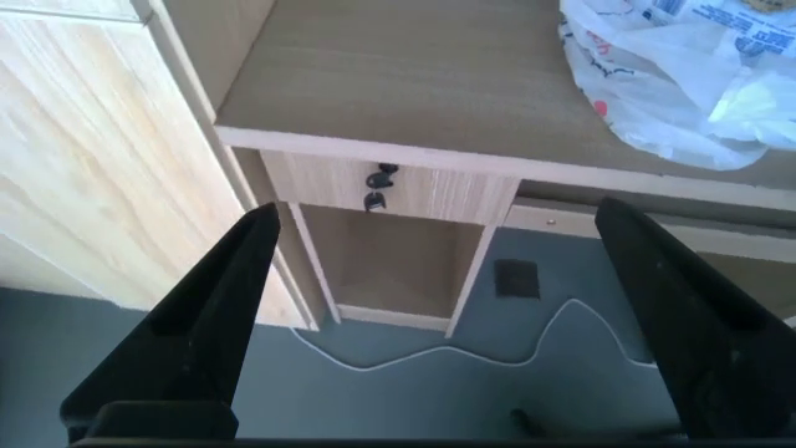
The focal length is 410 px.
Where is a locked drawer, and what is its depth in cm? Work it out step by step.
Position in the image: (416, 192)
Endpoints: (270, 175), (510, 202)
Apparent span = sqrt((510 - 270)^2 + (202 - 175)^2) = 242 px
True span ≈ 28.4 cm
Depth = focal length * true span / apparent span = 410 * 28.4 / 242 = 48.1 cm
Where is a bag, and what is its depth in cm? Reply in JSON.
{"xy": [684, 62], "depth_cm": 36.0}
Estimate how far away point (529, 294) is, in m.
1.067
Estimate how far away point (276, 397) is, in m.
0.914
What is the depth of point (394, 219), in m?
1.007
